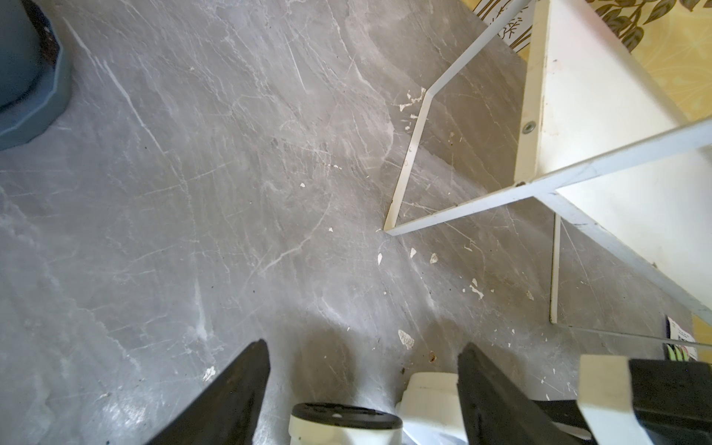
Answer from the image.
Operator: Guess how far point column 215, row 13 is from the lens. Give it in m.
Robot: 0.247 meters
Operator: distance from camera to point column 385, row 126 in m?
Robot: 0.305 meters
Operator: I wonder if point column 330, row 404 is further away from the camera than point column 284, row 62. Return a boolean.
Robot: false
